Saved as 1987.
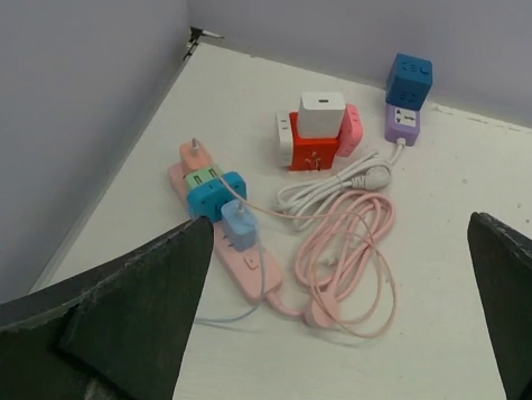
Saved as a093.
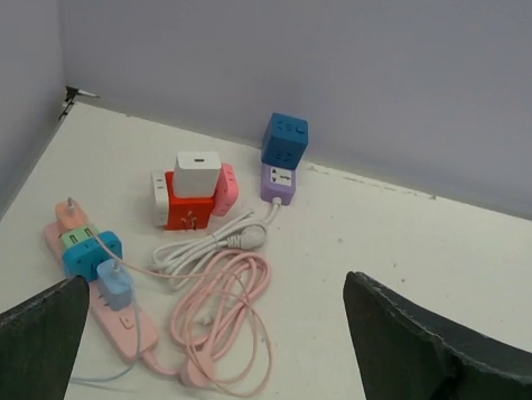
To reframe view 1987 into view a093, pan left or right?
right

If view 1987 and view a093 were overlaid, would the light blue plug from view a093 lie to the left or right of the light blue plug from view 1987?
left

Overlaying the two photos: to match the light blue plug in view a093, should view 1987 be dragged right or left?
left

